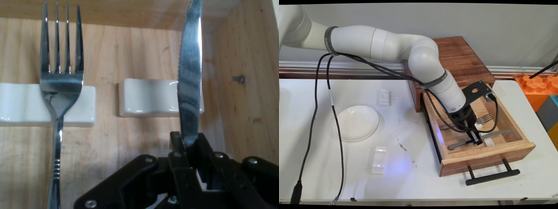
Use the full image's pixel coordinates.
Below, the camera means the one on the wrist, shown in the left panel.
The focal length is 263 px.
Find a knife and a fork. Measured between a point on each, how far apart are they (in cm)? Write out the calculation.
Knife: at (190, 87), depth ≈ 16.3 cm
Fork: at (61, 82), depth ≈ 20.8 cm
Offset in the image plane ≈ 9.4 cm
Depth offset = 20.8 − 16.3 = 4.5 cm
Total distance = √(offset in the image plane² + depth offset²) = √(9.4² + 4.5²) = 10.4 cm
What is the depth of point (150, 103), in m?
0.236
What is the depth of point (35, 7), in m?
0.232
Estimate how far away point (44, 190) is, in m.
0.212
